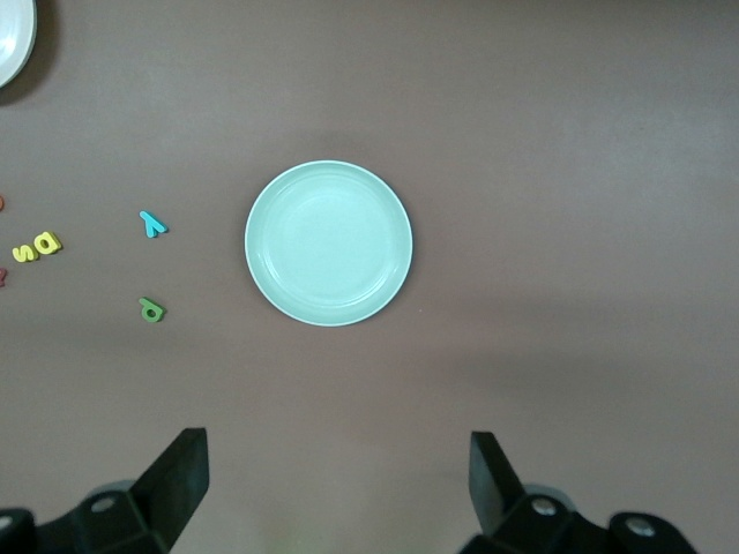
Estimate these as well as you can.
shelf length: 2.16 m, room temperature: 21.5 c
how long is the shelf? 2.16 m
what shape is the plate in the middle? round
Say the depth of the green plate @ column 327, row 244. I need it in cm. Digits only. 55.0
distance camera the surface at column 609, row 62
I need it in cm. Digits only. 51.3
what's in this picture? a robot's black gripper fingers reach over a grey-brown surface with a pale green plate, some small colourful letters and part of a white dish at the corner.
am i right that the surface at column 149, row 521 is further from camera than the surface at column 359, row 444 No.
